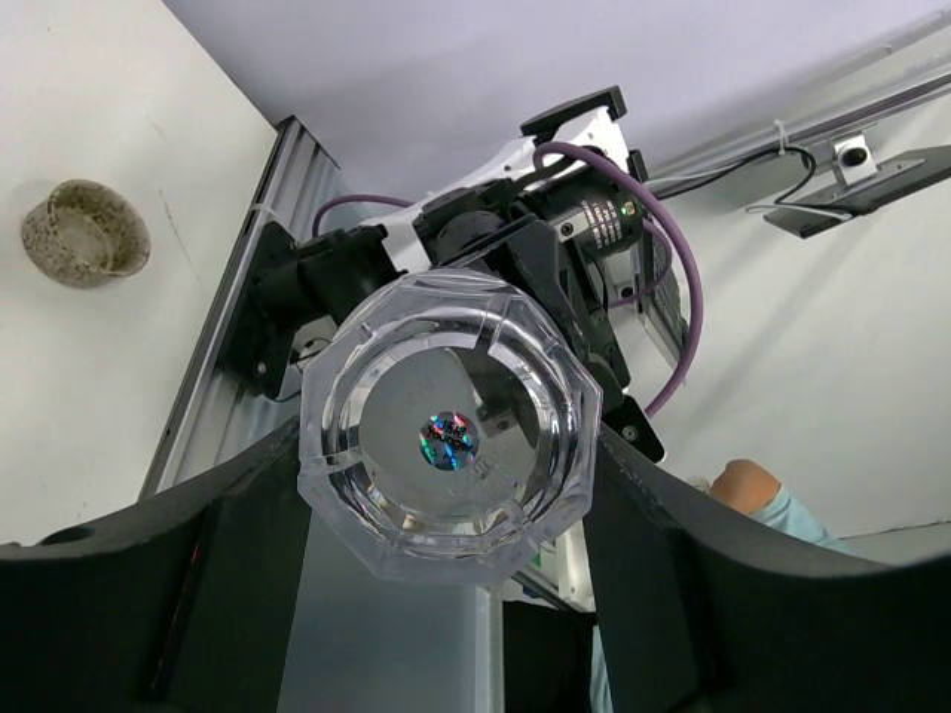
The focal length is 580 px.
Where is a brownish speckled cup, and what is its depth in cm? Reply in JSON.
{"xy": [85, 233], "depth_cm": 43.1}
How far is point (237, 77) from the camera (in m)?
0.697
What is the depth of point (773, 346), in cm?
123.6
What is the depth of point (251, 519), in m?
0.097
